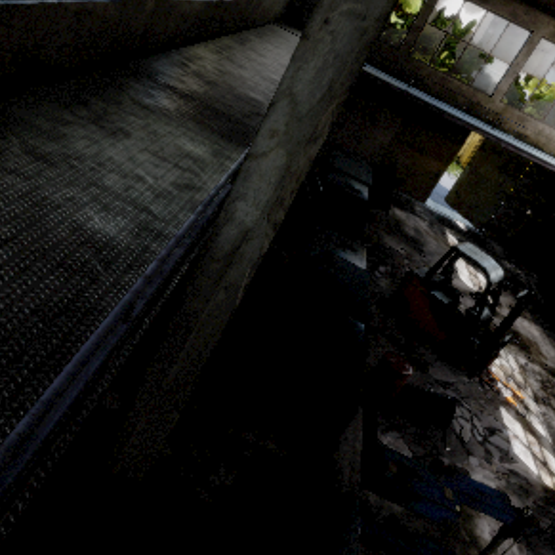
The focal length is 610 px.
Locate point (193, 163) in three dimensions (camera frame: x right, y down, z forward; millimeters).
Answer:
(-962, -1258, 6747)

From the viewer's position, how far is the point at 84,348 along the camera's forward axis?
2377mm

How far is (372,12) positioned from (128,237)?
7.69ft

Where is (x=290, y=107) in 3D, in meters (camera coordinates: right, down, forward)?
(0.07, -1.20, 4.40)

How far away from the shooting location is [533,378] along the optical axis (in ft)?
55.3

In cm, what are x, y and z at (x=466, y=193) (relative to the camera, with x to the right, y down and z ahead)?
(840, -376, 2883)

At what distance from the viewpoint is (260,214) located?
4.75 m

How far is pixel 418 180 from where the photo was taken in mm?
27299

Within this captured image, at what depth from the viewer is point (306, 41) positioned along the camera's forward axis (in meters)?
4.21

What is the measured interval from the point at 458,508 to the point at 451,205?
76.2 feet

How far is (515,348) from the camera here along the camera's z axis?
18164 millimetres

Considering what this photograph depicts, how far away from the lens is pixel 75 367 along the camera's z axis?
2263mm

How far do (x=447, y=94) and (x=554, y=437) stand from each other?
15.5m

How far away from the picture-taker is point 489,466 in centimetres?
1224

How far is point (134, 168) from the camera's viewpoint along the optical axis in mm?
5871

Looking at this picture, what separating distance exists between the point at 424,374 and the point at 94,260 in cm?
1124
